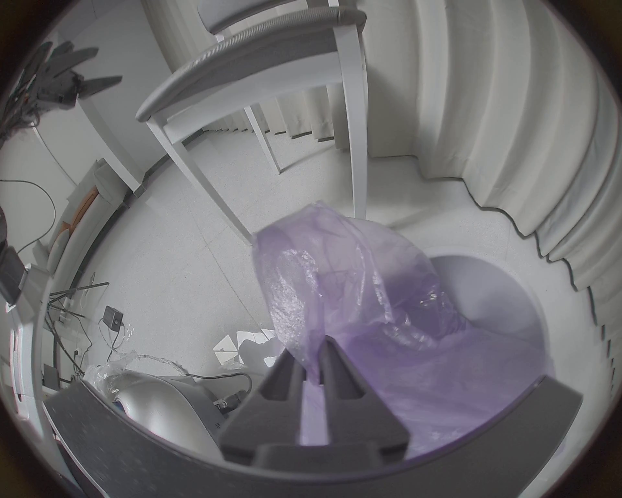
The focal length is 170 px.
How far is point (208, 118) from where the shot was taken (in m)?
0.189

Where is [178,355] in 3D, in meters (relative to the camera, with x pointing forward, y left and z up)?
(0.370, 0.403, -0.321)

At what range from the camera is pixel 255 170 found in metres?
0.773

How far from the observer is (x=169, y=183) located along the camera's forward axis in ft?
3.754

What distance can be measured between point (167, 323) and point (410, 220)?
0.851 metres

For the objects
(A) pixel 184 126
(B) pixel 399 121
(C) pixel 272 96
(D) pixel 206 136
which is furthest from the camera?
(D) pixel 206 136

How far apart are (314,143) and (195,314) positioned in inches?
35.86

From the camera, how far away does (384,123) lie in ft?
1.538

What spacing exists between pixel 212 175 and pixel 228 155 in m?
0.232

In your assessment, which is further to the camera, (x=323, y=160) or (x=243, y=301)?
(x=323, y=160)

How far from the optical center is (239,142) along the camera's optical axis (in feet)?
3.676

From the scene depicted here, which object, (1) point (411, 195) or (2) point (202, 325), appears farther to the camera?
(1) point (411, 195)

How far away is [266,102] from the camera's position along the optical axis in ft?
2.687

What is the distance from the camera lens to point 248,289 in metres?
0.438

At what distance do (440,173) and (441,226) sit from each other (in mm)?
217

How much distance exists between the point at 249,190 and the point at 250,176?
0.122 metres

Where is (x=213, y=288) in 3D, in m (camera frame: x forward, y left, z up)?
(0.467, 0.300, -0.120)

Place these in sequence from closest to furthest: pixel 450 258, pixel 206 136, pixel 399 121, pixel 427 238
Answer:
pixel 450 258 → pixel 427 238 → pixel 399 121 → pixel 206 136

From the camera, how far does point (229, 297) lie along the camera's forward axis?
438 mm

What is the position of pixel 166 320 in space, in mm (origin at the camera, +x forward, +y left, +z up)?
(443, 504, -246)

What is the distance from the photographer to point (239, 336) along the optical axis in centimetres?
37.1

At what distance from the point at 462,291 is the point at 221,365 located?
0.509 meters

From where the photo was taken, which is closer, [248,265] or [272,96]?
[272,96]
